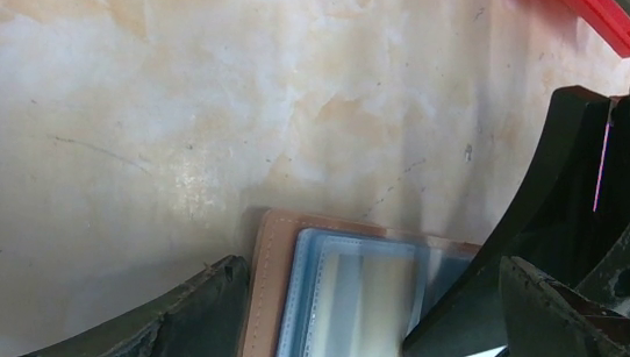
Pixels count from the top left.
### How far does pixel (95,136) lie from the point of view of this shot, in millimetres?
131 mm.

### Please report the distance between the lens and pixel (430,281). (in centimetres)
20.5 cm.

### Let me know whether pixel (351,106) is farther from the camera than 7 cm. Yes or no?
Yes.

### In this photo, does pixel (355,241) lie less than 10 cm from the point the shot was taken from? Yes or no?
No.

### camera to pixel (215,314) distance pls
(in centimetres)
12.1 cm.

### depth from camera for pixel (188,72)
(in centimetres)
14.5 cm.

